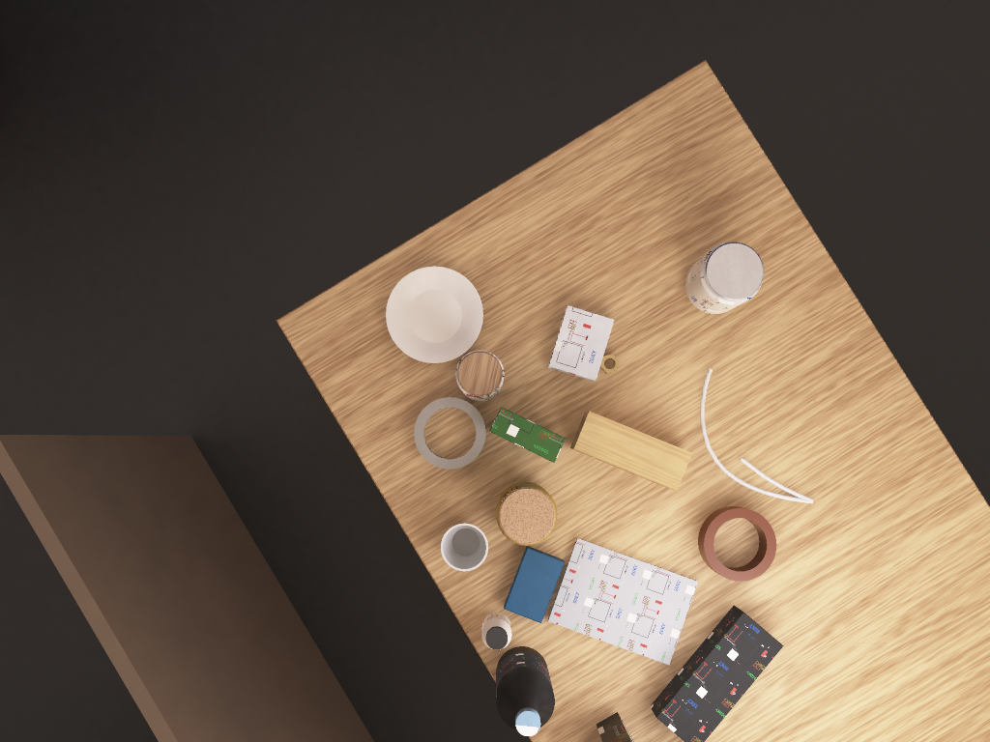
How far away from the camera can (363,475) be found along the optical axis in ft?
7.749

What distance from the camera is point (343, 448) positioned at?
93.11 inches

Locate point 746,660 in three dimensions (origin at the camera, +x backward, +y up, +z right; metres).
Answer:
(-1.621, -0.405, 0.352)

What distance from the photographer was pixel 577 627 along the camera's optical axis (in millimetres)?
1681

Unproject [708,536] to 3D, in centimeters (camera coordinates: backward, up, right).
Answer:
(-165.0, -23.6, 30.4)

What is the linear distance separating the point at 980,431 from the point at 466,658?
1146mm

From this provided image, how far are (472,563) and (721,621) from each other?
1.233 ft

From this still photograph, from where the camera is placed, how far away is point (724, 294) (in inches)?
61.79

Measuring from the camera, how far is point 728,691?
1619 mm

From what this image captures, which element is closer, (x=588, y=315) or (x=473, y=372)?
(x=473, y=372)

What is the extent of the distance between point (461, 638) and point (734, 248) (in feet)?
3.663

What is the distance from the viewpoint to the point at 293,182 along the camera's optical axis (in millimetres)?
2397

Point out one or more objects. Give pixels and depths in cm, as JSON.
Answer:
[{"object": "bottle", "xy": [524, 690], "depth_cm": 146.7}, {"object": "box", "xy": [581, 343], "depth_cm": 168.8}]

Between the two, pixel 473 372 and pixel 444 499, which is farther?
pixel 444 499

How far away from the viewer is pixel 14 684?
2337mm

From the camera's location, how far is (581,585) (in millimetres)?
1684

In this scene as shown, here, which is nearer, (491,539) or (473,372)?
(473,372)

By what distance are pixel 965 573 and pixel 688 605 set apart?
0.409 meters
